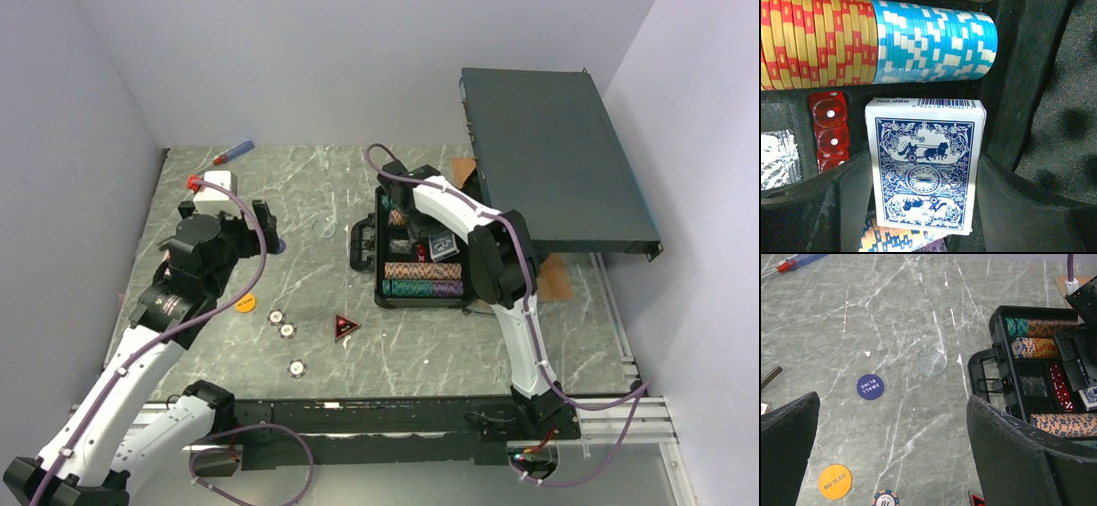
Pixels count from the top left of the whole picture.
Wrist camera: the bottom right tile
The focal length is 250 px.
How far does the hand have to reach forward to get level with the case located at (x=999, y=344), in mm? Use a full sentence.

The fingertips would draw even with the case located at (x=999, y=344) after a forward move of 244 mm.

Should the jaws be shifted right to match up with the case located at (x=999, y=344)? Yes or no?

Yes

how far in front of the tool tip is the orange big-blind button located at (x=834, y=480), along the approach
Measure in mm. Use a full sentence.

The gripper's remaining advance to be level with the orange big-blind button located at (x=834, y=480) is 23 mm.

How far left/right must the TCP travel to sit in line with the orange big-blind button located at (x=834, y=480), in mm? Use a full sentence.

Laterally, the orange big-blind button located at (x=834, y=480) lies away from the gripper tips by 96 mm to the left.

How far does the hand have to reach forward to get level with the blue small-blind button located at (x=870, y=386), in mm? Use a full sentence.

Counting only the direction the gripper points, the blue small-blind button located at (x=870, y=386) is ahead of the jaw tips by 174 mm.

